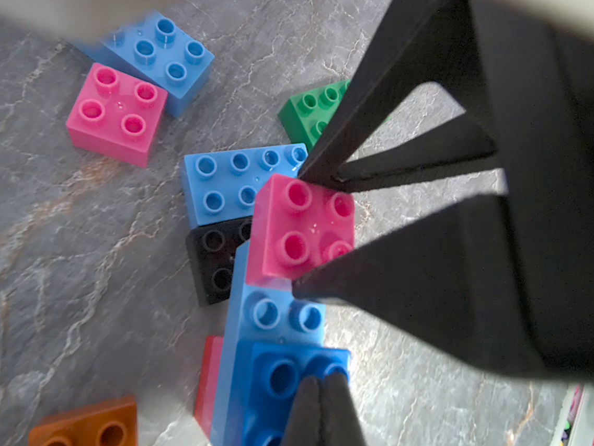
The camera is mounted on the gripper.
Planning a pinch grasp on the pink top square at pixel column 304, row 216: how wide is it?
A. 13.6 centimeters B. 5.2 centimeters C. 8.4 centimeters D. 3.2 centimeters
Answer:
D. 3.2 centimeters
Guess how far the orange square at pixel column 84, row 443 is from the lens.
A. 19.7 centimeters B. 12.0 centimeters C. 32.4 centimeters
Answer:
B. 12.0 centimeters
